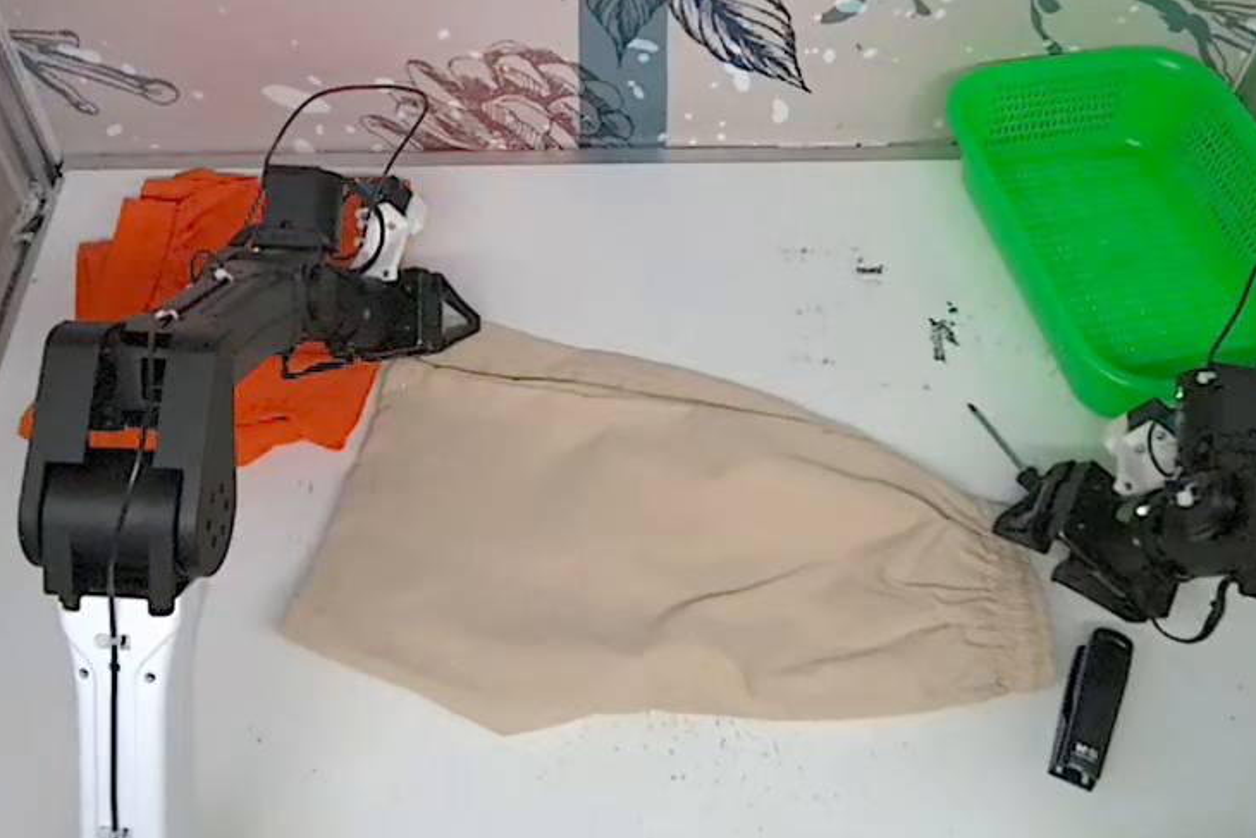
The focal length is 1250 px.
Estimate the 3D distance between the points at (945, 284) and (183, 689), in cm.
77.0
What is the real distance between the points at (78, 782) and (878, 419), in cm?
66.5
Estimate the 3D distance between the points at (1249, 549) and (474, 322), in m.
0.595
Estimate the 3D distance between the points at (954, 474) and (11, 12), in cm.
92.1
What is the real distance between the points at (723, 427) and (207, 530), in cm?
49.0
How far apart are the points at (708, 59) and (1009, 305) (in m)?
0.360
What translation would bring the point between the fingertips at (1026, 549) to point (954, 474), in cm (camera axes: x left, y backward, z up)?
4.0, -4.7, 4.9
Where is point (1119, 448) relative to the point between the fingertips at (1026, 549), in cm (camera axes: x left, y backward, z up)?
-5.4, 3.7, 8.2
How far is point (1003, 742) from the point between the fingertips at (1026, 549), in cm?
14.9
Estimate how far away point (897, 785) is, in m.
0.853
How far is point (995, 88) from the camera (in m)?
1.188
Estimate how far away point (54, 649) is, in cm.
62.5
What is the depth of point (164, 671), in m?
0.628
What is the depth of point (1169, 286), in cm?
112.7
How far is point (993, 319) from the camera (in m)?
1.109
